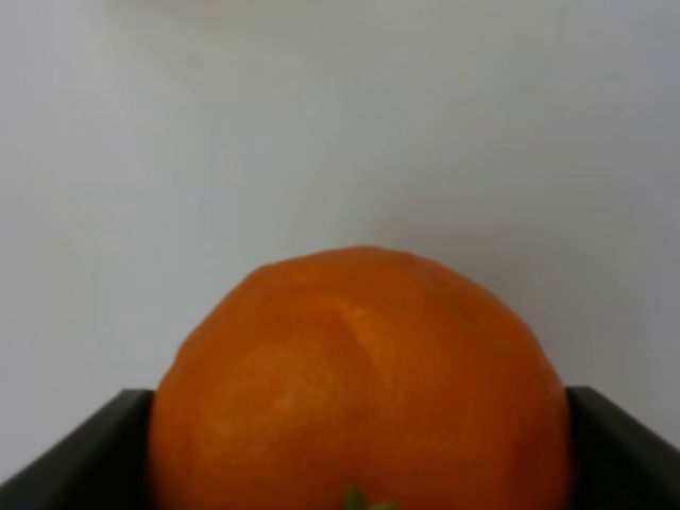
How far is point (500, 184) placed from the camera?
0.170 metres

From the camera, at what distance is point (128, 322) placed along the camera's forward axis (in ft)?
0.665

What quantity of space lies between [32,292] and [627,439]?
7.04 inches

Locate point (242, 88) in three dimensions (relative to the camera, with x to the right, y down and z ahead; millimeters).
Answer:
(-27, -48, 180)

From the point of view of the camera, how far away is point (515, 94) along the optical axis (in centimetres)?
16.4

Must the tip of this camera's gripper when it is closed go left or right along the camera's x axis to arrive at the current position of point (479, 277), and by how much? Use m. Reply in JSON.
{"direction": "right", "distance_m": 0.034}

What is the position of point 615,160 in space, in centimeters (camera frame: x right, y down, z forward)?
(6.9, -2.5, 16.2)

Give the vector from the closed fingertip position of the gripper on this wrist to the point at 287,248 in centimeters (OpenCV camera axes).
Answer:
(-2.0, -3.4, 6.8)

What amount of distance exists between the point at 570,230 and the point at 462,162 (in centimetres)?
3.3

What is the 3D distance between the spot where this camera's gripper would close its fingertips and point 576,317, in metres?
0.081

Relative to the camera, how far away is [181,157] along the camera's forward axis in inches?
7.40

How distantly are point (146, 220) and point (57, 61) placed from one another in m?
0.052

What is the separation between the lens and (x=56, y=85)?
191 millimetres

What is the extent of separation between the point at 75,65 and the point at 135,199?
0.042 meters

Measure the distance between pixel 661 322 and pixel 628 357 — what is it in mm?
12

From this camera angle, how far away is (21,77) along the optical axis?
7.60 inches

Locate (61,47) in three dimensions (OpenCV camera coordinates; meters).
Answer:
(-0.081, -0.062, 0.188)

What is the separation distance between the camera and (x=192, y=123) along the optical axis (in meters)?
0.185

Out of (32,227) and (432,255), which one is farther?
(32,227)

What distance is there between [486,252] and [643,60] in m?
0.060

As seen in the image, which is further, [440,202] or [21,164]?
[21,164]

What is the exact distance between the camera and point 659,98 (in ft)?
0.516

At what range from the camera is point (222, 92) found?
18.1 centimetres

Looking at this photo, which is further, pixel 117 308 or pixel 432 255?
pixel 117 308

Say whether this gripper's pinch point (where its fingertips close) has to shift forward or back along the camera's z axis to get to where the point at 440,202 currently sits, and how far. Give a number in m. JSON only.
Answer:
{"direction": "forward", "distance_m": 0.054}
